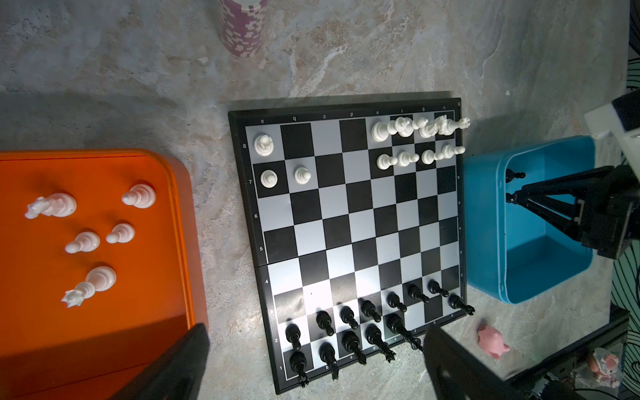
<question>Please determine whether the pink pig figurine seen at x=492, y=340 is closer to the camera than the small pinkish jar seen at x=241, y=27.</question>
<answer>No.</answer>
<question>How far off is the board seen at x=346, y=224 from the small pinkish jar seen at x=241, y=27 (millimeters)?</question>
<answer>Roughly 192 millimeters.</answer>
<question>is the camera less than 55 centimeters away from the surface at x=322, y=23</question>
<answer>Yes.</answer>
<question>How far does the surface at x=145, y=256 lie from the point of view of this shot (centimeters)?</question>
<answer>Roughly 20.7 centimeters.</answer>
